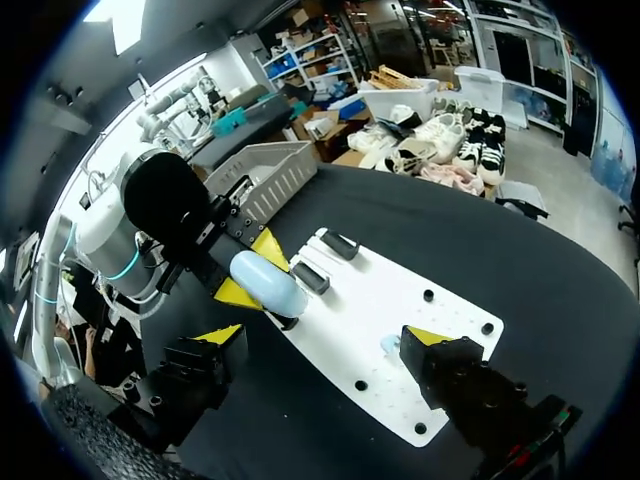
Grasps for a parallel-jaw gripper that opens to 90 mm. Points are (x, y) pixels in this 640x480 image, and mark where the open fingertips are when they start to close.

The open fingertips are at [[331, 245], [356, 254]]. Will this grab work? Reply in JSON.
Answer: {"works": false, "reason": "too_narrow"}

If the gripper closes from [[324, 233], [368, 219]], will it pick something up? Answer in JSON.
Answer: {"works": false, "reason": "misses"}

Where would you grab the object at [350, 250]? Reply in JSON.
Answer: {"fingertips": [[332, 260], [353, 239]]}

